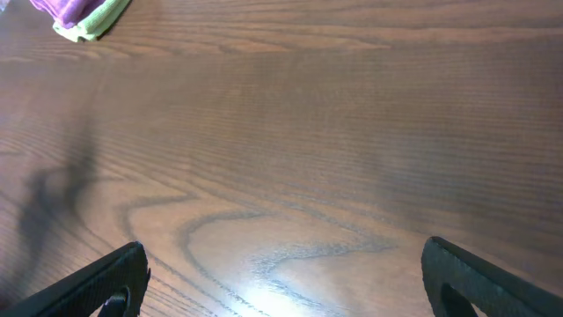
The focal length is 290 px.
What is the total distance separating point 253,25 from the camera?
0.353 metres

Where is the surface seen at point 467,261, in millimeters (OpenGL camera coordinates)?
(49, -27, -73)

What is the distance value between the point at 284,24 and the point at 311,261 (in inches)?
10.35

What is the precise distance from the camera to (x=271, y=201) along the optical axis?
26.8 centimetres

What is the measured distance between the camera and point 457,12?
0.846 ft

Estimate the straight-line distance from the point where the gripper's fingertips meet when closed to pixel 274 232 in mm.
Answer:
165

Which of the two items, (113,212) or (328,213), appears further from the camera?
(113,212)

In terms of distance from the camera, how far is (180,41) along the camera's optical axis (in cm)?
39.8

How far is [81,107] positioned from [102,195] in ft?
0.567

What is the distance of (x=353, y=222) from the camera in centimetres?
23.4

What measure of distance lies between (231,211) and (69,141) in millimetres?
310

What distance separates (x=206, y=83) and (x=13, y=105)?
440mm

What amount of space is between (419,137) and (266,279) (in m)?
0.176

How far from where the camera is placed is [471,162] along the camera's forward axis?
0.706ft

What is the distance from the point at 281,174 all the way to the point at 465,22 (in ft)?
0.707

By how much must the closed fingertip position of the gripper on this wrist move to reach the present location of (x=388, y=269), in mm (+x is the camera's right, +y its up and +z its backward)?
(82, -49, -119)

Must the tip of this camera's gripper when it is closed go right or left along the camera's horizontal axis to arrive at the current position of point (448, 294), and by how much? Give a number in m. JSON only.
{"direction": "right", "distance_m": 0.046}

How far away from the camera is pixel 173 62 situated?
0.389 meters

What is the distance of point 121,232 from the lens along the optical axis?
1.063ft

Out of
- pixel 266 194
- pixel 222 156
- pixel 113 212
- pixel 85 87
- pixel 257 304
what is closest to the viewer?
pixel 257 304

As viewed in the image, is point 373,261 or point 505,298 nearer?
point 505,298

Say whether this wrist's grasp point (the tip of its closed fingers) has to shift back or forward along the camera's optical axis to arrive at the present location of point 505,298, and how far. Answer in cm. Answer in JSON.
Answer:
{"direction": "back", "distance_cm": 3.6}

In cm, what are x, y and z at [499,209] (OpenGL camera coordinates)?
(15.5, -3.7, -19.9)

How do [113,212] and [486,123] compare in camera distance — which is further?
[113,212]

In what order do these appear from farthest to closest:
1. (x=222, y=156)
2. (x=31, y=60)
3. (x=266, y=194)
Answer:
(x=31, y=60) > (x=222, y=156) > (x=266, y=194)

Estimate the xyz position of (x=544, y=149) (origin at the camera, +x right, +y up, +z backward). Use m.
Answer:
(0.189, 0.006, -0.200)

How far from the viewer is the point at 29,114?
0.493 meters
